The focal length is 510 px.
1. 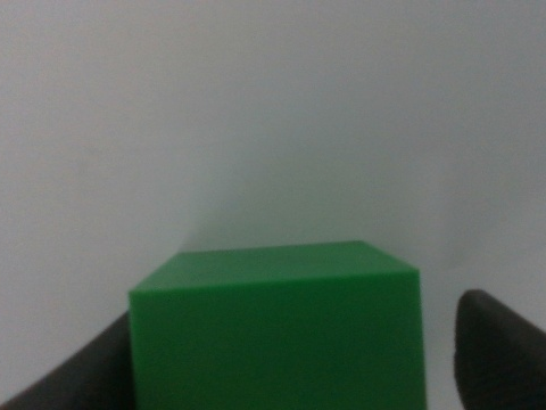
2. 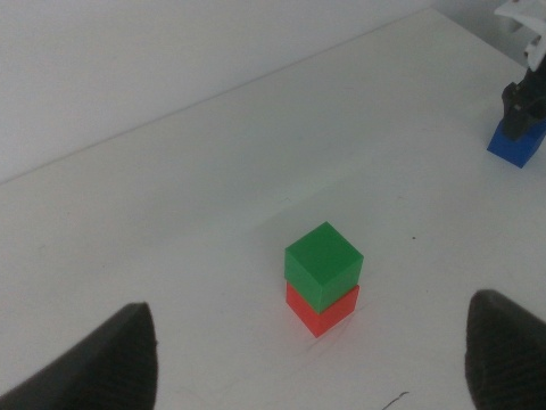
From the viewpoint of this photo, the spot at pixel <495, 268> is 559 mm away.
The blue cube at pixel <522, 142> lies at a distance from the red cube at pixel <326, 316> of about 345 mm.
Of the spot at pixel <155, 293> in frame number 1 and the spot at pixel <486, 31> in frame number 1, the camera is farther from the spot at pixel <486, 31> in frame number 1.
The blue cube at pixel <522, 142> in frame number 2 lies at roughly 625 mm from the camera.
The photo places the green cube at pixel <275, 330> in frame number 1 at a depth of 93 mm.
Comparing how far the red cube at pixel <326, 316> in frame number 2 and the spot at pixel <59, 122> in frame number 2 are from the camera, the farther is the spot at pixel <59, 122> in frame number 2.
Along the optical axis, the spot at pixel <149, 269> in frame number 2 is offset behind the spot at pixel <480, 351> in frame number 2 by 464 mm.
